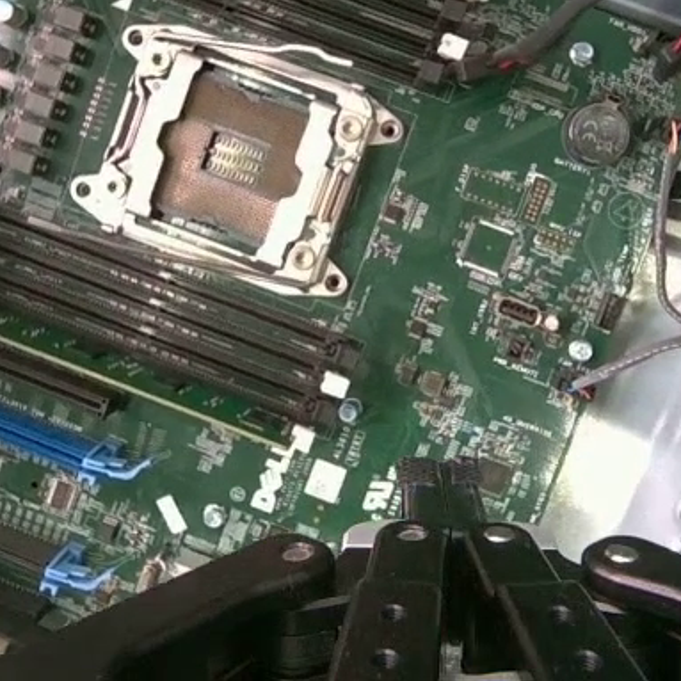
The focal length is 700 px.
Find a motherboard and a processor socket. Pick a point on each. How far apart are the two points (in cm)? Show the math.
Motherboard: at (191, 251), depth ≈ 24.5 cm
Processor socket: at (239, 144), depth ≈ 24.3 cm
Difference across the image ≈ 4.1 cm
Depth difference = 24.5 - 24.3 = 0.2 cm
Straight-line distance = √(difference across the image² + depth difference²) = √(4.1² + 0.2²) = 4.1 cm
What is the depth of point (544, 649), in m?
0.075
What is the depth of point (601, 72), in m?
0.239
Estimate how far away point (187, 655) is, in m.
0.083
